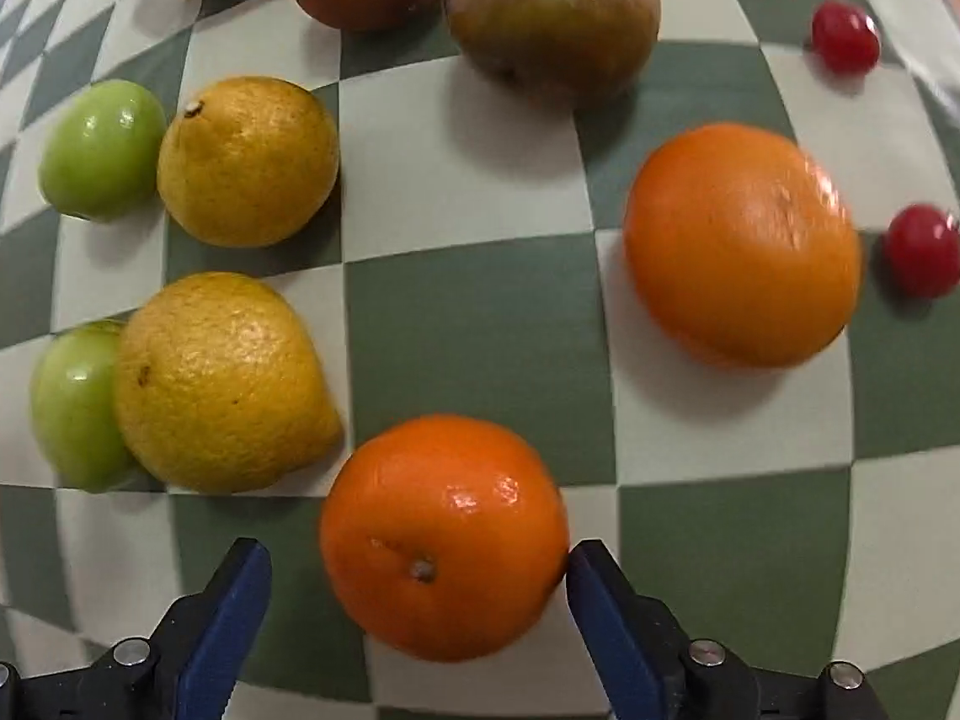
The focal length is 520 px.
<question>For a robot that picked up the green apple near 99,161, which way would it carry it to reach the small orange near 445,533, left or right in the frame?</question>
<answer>Right</answer>
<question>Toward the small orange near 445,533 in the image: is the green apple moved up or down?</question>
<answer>Down</answer>
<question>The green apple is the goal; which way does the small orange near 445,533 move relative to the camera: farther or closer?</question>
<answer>Farther</answer>
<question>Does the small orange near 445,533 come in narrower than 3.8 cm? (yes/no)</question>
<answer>No</answer>
